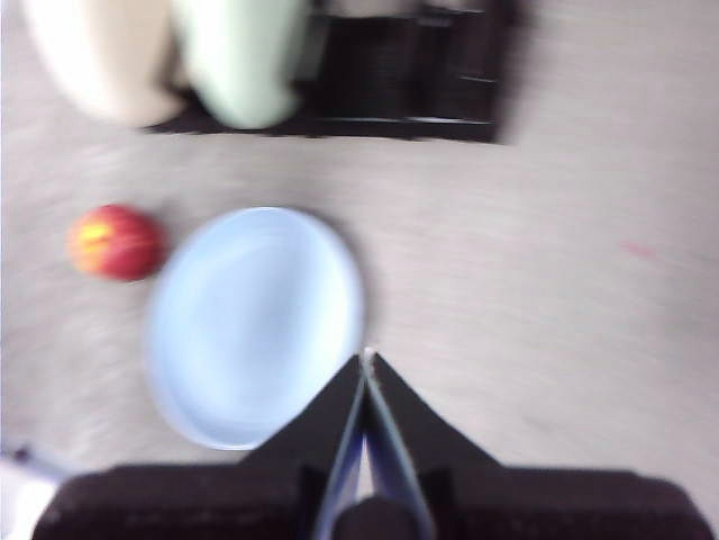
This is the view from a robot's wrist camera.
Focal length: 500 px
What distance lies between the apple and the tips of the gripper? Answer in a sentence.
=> The Euclidean distance from the gripper fingertips to the apple is 15.2 inches.
